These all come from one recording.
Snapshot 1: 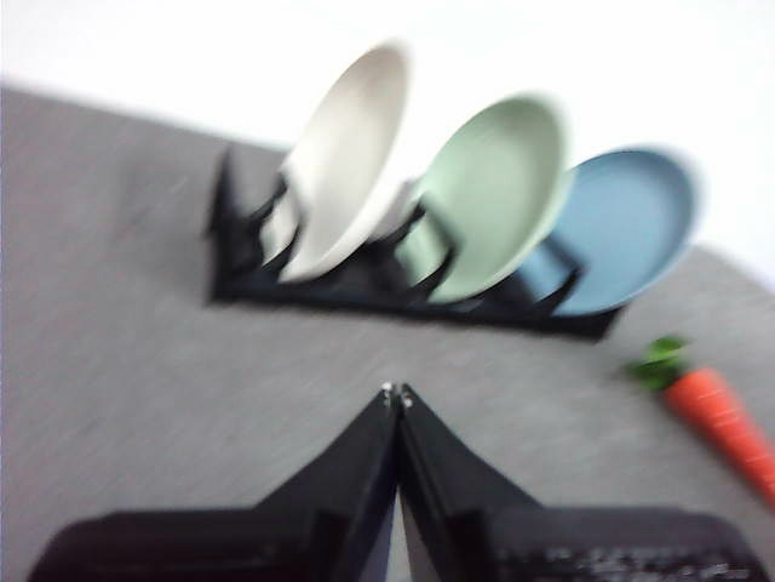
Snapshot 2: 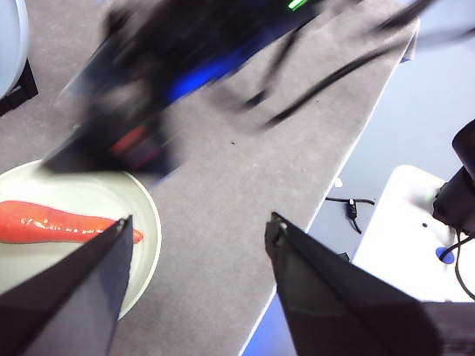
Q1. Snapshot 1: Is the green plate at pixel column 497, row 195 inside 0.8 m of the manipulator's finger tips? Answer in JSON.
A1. {"value": true}

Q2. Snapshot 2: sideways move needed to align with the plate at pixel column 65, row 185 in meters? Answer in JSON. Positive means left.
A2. {"left_m": 0.149}

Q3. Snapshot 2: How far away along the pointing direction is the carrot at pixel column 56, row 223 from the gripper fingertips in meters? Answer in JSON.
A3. {"value_m": 0.237}

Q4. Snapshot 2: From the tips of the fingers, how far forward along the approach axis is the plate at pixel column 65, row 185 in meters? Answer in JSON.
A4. {"value_m": 0.286}

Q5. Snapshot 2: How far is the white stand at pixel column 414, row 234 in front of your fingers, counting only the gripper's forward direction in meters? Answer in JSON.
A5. {"value_m": 0.265}

